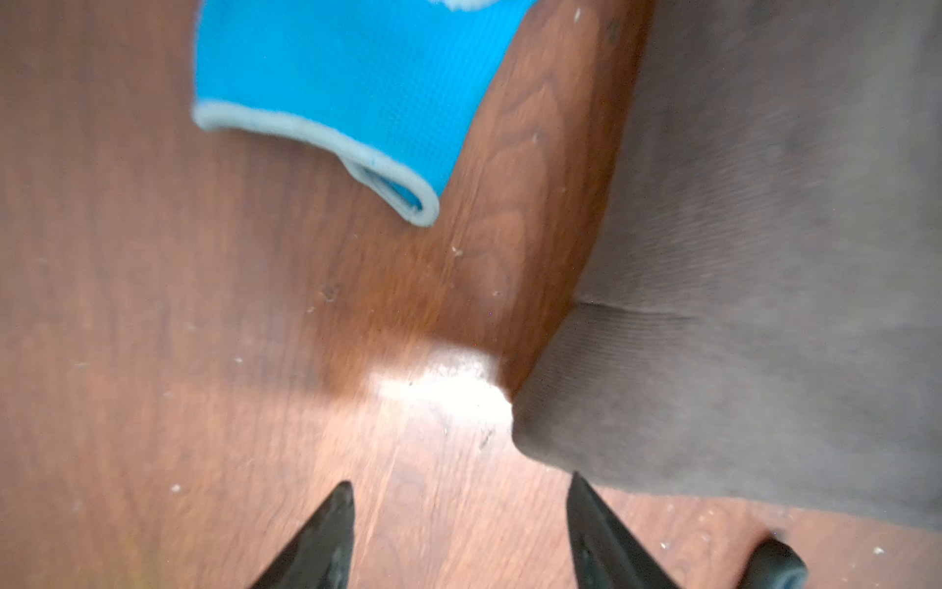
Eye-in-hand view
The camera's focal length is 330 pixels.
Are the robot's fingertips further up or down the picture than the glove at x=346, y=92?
Down
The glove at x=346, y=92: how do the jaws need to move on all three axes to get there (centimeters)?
Left: 3.0 cm, up: 9.5 cm, forward: 3.6 cm
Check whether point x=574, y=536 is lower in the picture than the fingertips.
Yes
